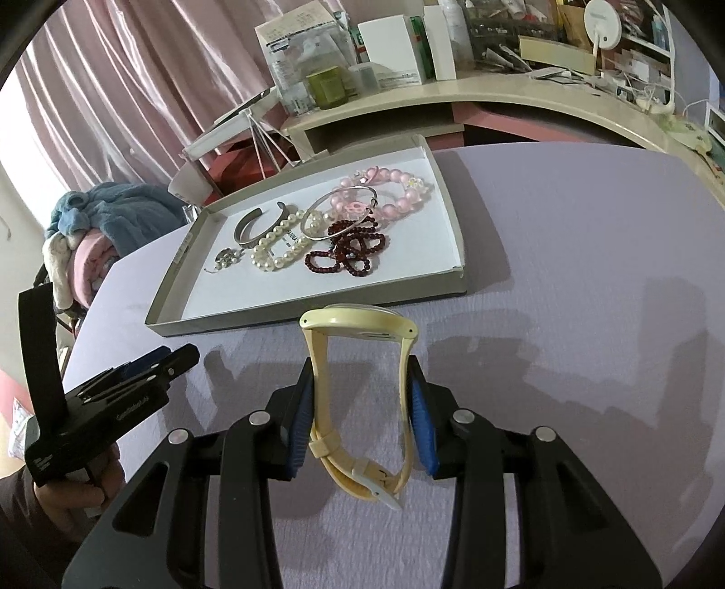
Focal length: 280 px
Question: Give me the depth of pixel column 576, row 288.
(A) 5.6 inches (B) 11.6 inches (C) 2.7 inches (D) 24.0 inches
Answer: (A)

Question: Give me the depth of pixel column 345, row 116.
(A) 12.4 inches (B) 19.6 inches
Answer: (B)

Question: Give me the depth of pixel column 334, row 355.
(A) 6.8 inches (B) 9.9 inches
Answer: (A)

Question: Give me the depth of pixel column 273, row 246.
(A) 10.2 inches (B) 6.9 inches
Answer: (A)

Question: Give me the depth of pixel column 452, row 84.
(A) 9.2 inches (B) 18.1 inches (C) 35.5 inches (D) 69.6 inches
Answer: (B)

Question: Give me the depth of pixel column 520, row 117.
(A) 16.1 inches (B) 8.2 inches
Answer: (A)

